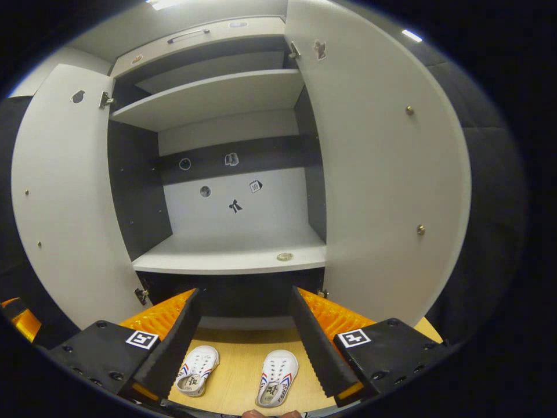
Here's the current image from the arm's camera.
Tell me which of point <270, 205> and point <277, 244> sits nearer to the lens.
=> That's point <277, 244>.
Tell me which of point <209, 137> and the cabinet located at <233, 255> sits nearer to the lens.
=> That's the cabinet located at <233, 255>.
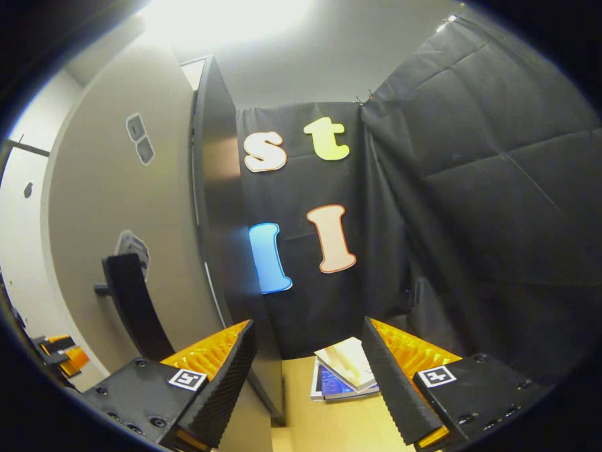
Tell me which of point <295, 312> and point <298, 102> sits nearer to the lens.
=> That's point <295, 312>.
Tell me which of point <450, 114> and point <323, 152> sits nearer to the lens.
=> That's point <450, 114>.
